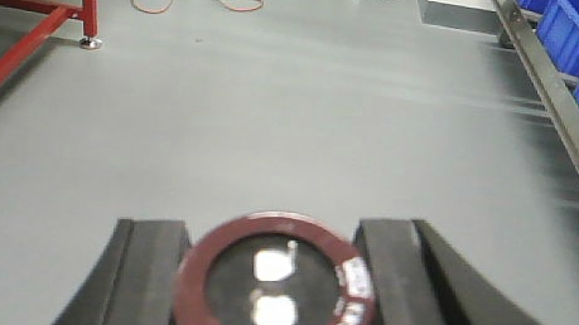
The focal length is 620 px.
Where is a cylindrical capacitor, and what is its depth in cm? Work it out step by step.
Location: (275, 304)
Edge pixels: (174, 314), (372, 314)
Size in pixels = 372 - 174 = 198 px
Physical size ≈ 3.0 cm
Depth = focal length × physical size / size in pixels = 620 × 3.0 / 198 = 9.4 cm
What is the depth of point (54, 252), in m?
1.469
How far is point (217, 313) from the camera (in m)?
0.092
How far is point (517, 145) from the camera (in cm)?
202.9
